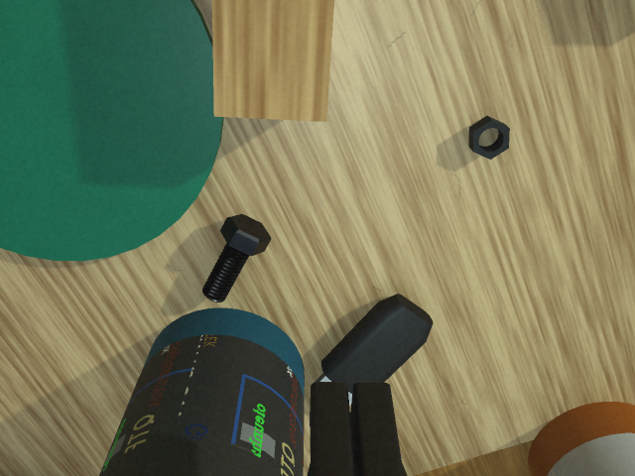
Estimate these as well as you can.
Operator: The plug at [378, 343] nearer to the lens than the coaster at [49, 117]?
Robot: no
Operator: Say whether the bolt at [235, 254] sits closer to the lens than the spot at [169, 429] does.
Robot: no
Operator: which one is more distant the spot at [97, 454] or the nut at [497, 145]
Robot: spot at [97, 454]
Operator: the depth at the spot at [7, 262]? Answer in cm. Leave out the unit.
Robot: 18.3
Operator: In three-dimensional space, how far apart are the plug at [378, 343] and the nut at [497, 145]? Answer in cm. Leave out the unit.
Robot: 6.9
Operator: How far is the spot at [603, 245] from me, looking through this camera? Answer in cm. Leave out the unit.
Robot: 18.3
